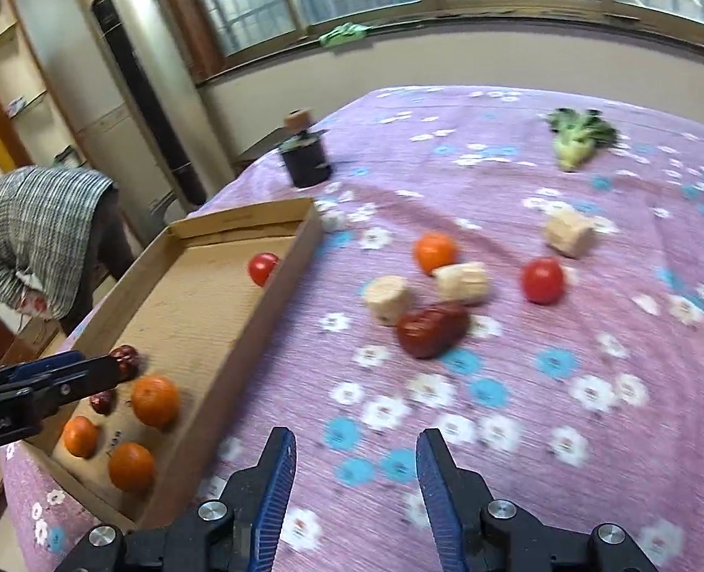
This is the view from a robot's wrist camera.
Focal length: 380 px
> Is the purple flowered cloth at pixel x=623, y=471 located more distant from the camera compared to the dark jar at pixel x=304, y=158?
nope
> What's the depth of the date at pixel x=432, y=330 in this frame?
22 centimeters
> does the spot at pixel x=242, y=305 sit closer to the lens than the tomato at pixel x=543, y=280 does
nope
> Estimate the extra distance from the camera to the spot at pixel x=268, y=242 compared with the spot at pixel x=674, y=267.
16 centimeters
